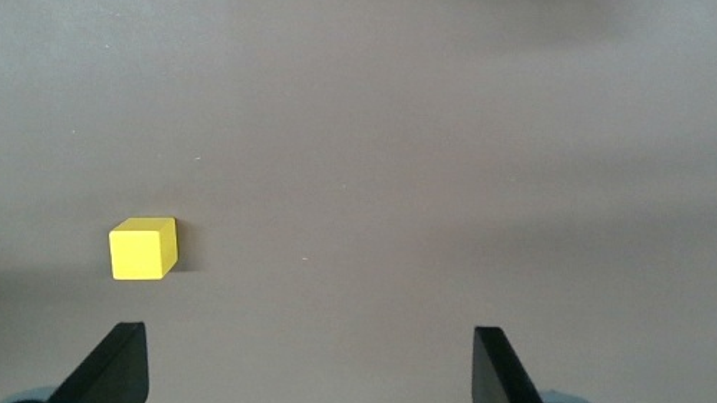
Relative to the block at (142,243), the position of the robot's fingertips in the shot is lower.
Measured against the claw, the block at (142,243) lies left.
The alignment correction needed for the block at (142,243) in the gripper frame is 0.186 meters left and 0.082 meters down.
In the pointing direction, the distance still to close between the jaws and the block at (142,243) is 0.360 meters.
